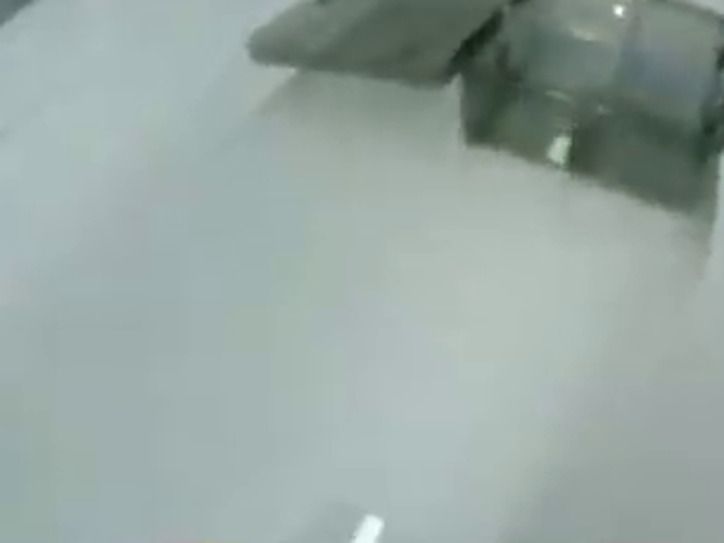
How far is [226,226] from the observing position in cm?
21.8

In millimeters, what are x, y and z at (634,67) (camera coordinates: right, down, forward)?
(143, -116, 230)

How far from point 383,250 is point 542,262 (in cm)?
6.1

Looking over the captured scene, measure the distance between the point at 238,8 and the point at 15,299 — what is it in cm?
30.3

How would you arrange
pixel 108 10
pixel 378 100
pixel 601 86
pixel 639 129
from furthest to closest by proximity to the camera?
pixel 108 10 → pixel 378 100 → pixel 601 86 → pixel 639 129

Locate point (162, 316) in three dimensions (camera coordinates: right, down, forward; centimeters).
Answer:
(-8.1, 1.6, 19.4)

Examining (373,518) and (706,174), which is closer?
(373,518)

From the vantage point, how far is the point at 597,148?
18.8 cm

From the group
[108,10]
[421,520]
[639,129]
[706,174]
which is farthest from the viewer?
[108,10]

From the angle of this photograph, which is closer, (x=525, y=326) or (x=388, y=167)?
(x=525, y=326)

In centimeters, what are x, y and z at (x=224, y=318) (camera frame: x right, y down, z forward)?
(-5.3, 1.7, 18.8)

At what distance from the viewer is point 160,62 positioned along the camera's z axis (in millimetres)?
346

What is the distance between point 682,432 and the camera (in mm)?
134

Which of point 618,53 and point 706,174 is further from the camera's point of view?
point 618,53

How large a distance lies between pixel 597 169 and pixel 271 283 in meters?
0.14

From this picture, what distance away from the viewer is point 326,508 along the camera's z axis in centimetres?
14.0

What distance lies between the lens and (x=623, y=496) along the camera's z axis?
126 mm

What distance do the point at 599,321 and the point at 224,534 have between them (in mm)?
146

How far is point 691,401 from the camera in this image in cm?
14.0

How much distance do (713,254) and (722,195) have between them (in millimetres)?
43

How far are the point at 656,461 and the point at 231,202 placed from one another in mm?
202

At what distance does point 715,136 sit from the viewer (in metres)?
0.16

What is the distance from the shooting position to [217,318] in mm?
188
